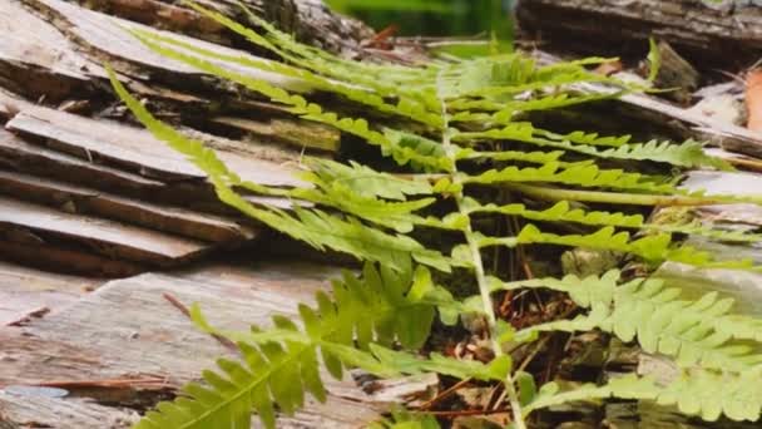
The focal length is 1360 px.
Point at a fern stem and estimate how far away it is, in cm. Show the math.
Pixel: (613, 196)
Endpoints: (508, 186), (726, 203)
Size in the image = sqrt((726 - 508)**2 + (203 - 186)**2) = 219 px
Actual size ~ 10.1 cm
Distance from the camera = focal length * actual size / size in the image = 1360 * 10.1 / 219 = 62.7 cm
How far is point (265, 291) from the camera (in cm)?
60.1
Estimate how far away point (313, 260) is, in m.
0.636
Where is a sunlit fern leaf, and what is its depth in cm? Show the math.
Pixel: (297, 221)
Endpoints: (112, 80), (448, 269)
Size in the image = sqrt((448 - 112)**2 + (269 - 80)**2) = 386 px
Actual size ~ 14.4 cm
Distance from the camera = focal length * actual size / size in the image = 1360 * 14.4 / 386 = 50.7 cm
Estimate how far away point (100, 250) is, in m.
0.598
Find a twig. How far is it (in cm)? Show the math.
Pixel: (188, 315)
Endpoints: (162, 294), (237, 351)
Size in the image = sqrt((237 - 162)**2 + (351 - 294)**2) = 94 px
Actual size ~ 3.9 cm
Distance from the camera = focal length * actual size / size in the image = 1360 * 3.9 / 94 = 56.4 cm
